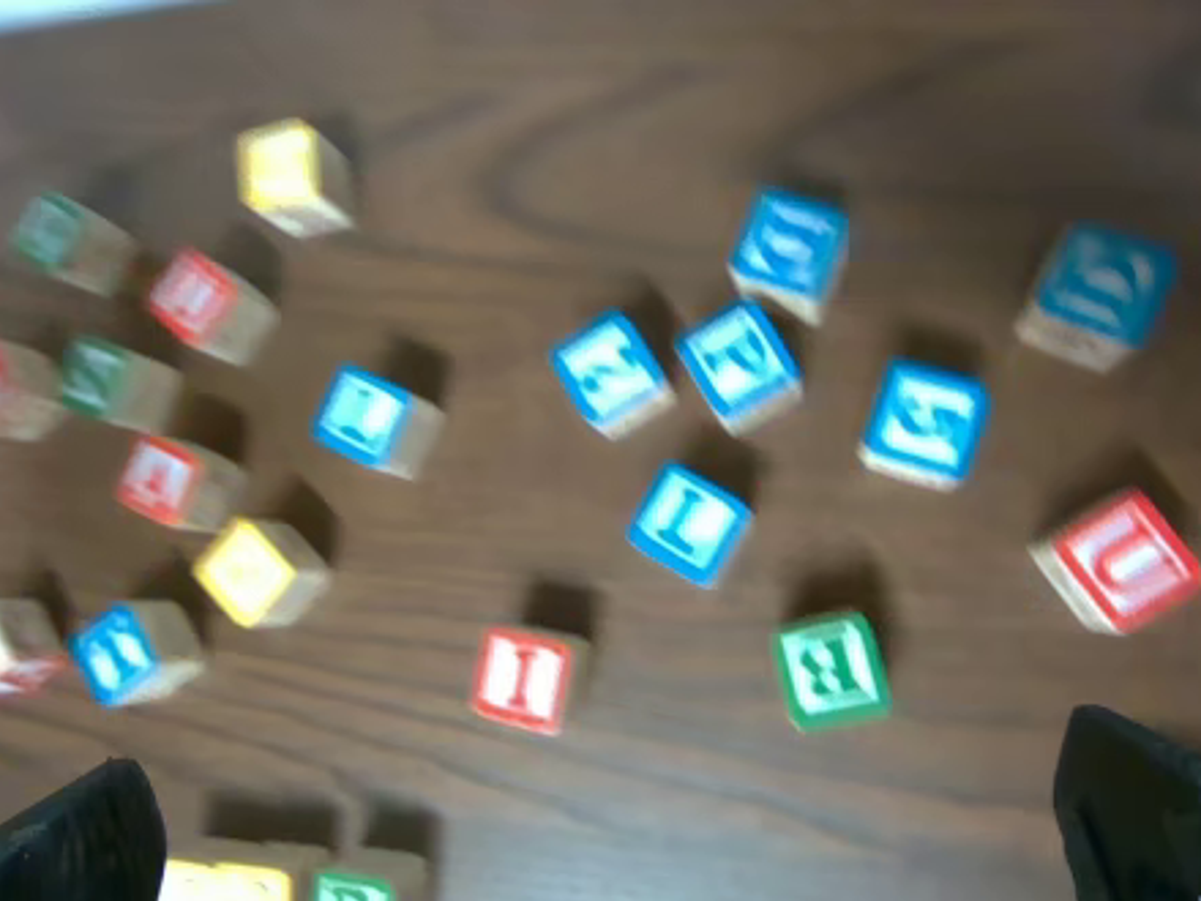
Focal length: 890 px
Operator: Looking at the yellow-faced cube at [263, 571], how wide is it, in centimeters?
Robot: About 4.4 centimeters across.
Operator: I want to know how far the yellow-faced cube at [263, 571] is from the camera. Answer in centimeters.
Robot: Around 32.9 centimeters.
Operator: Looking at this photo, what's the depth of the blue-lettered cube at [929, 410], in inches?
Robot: Depth: 10.9 inches.
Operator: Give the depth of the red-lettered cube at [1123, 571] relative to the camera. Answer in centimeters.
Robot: The depth is 25.7 centimeters.
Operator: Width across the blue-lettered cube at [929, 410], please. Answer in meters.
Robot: 0.032 meters or so.
